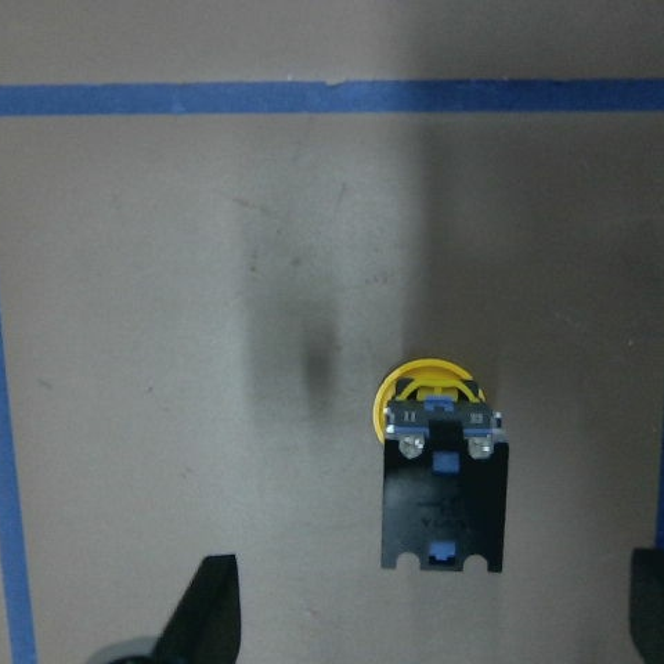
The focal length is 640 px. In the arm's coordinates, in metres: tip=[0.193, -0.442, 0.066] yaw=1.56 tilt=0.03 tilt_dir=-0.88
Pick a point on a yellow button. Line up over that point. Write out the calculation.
Yellow button: pixel (439, 477)
Going straight down, the gripper lands at: (429, 564)
Offset right in the image ≈ 0.002 m
Offset up in the image ≈ 0.025 m
Image right, in the arm's axes = (cos(yaw), sin(yaw)) = (cos(1.56), sin(1.56)) = (0.011, 1.000)
Image up, in the arm's axes = (-sin(yaw), cos(yaw)) = (-1.000, 0.011)
Move = offset right × image right + offset up × image up = 0.002 × (0.011, 1.000) + 0.025 × (-1.000, 0.011) = (-0.025, 0.002) m
Goal = tip + move = (0.193, -0.442) + (-0.025, 0.002) = (0.168, -0.440) m
Length of the move = √((-0.025)² + 0.002²) = 0.025 m
Already lined up (within 0.02 m)? 0.025 ≥ 0.02, so no
